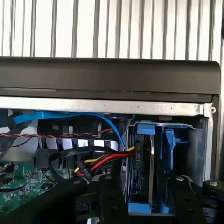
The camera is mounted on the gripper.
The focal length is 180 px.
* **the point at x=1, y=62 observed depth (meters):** 0.17
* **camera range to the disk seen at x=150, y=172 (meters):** 0.17
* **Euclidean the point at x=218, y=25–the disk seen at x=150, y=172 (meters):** 0.29
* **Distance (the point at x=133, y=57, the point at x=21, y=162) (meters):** 0.28
